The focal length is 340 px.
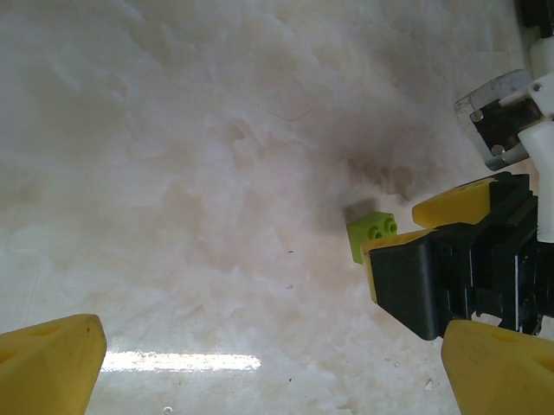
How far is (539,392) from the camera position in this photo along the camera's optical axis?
6.2 centimetres

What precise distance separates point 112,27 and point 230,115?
0.074m

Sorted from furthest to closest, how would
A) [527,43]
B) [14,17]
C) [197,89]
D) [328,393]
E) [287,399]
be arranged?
[527,43] > [328,393] > [287,399] > [197,89] > [14,17]

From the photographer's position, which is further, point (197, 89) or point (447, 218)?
point (447, 218)

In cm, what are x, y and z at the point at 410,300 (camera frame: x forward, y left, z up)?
(18.3, -7.5, -4.9)

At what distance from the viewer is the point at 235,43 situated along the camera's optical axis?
0.199m

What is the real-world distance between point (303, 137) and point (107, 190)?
0.413 feet

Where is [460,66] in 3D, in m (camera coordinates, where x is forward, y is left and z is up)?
(0.310, -0.174, 0.133)

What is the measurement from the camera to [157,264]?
0.621 ft

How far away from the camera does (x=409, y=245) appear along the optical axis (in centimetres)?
17.3

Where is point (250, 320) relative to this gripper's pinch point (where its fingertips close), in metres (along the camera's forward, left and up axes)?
(0.131, 0.014, -0.038)

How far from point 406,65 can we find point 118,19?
21.5cm

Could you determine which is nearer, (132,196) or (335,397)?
(132,196)

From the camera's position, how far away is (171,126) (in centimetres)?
18.6

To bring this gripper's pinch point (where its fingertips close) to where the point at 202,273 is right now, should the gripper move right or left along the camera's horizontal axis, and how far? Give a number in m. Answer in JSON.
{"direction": "left", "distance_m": 0.042}

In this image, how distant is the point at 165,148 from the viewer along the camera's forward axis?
18.5cm

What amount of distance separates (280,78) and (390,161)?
11.7 cm

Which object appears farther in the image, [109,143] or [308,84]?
[308,84]

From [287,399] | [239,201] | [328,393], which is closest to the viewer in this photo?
[239,201]

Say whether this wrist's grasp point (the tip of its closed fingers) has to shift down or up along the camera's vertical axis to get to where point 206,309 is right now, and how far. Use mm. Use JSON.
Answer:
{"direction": "down", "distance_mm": 27}

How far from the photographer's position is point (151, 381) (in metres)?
0.195

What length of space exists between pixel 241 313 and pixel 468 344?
157 millimetres

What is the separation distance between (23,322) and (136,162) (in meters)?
0.094

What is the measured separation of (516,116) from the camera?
0.148m

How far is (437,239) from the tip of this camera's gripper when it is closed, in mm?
111

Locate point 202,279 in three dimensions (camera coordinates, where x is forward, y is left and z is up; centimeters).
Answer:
(20.4, 4.1, -4.2)

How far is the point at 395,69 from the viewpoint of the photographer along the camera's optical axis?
0.268 m
